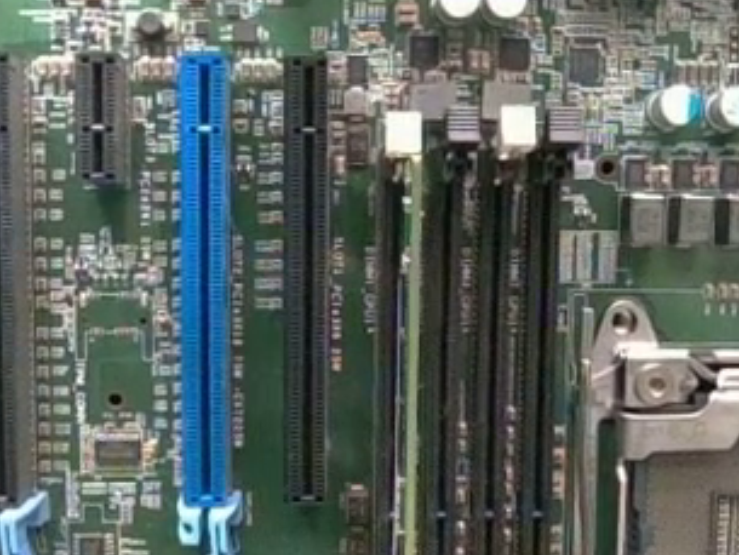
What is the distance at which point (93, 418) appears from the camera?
200 mm

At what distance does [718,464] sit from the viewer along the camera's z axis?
0.675 ft

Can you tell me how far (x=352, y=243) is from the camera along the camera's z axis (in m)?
0.201

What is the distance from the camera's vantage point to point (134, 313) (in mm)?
199

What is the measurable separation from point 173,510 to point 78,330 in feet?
0.141

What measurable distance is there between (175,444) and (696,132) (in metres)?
0.129

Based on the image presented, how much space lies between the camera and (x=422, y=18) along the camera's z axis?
199mm

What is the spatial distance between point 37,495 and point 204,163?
7.7 centimetres

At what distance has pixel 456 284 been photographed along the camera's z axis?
0.200 meters

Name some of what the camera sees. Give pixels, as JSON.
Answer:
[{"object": "ram", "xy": [413, 408]}]

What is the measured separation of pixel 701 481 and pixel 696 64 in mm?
89

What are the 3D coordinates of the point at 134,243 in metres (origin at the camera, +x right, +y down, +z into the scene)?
(-0.049, -0.007, 0.198)

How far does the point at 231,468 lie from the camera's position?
20.1 centimetres

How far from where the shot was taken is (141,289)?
0.199 meters

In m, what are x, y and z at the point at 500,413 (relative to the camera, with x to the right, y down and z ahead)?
(0.028, 0.029, 0.203)
